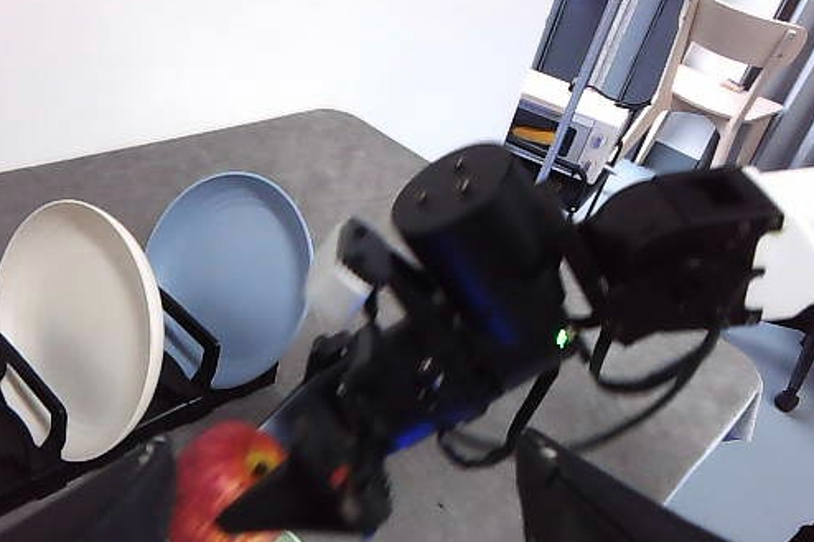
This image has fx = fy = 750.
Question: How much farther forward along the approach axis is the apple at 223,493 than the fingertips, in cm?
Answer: Approximately 20.8 cm.

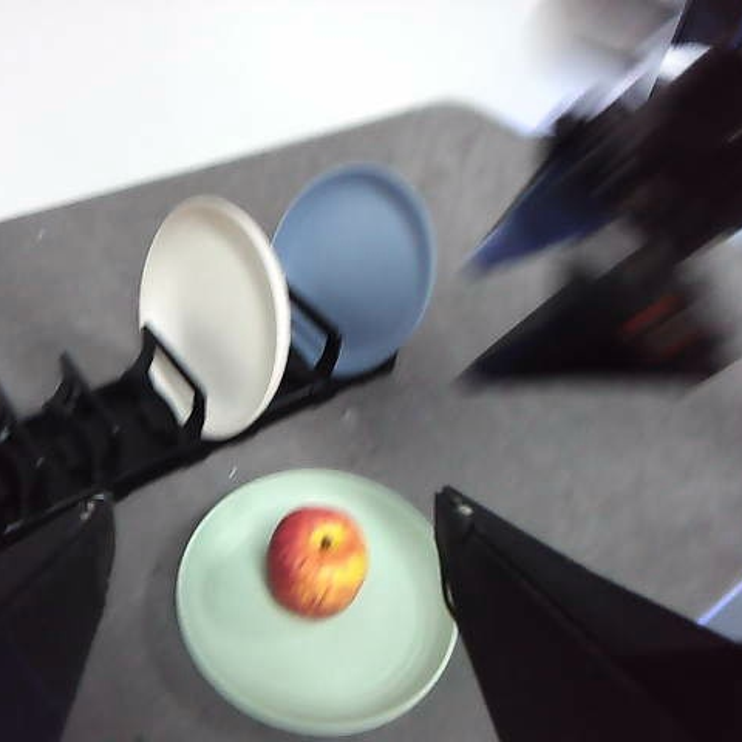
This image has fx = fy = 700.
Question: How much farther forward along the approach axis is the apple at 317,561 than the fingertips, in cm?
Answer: Approximately 29.0 cm.

